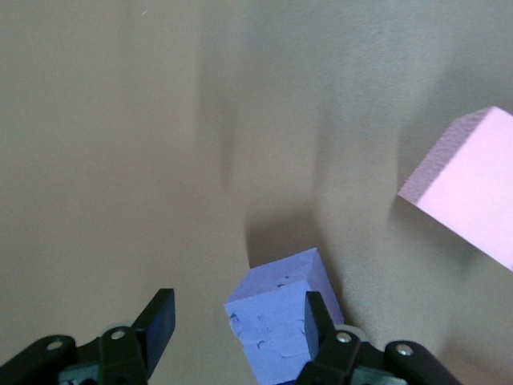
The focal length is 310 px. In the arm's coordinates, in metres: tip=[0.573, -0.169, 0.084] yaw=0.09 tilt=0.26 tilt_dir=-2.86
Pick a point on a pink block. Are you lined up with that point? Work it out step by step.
Pink block: at (462, 184)
Where the gripper would land: (261, 278)
Offset right in the picture: about 0.110 m
Offset up in the picture: about 0.066 m
Picture right, in the arm's axes = (cos(yaw), sin(yaw)) = (cos(0.09), sin(0.09)) = (0.996, 0.090)
Picture up, in the arm's axes = (-sin(yaw), cos(yaw)) = (-0.090, 0.996)
Move = offset right * picture right + offset up * picture up = 0.110 * (0.996, 0.090) + 0.066 * (-0.090, 0.996) = (0.104, 0.076) m
Goal = tip + move = (0.573, -0.169) + (0.104, 0.076) = (0.677, -0.093) m
Length of the move = sqrt(0.104^2 + 0.076^2) = 0.129 m
Lined up (within 0.02 m)? 0.129 >= 0.02, so no
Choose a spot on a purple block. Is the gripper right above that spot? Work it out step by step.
Purple block: at (264, 308)
Where the gripper would land: (261, 278)
Offset right in the picture: about 0.007 m
Offset up in the picture: about -0.012 m
Picture right, in the arm's axes = (cos(yaw), sin(yaw)) = (cos(0.09), sin(0.09)) = (0.996, 0.090)
Picture up, in the arm's axes = (-sin(yaw), cos(yaw)) = (-0.090, 0.996)
Move = offset right * picture right + offset up * picture up = 0.007 * (0.996, 0.090) + (-0.012) * (-0.090, 0.996) = (0.008, -0.011) m
Goal = tip + move = (0.573, -0.169) + (0.008, -0.011) = (0.581, -0.180) m
Length of the move = sqrt(0.008^2 + (-0.011)^2) = 0.014 m
Lined up (within 0.02 m)? 0.014 < 0.02, so yes
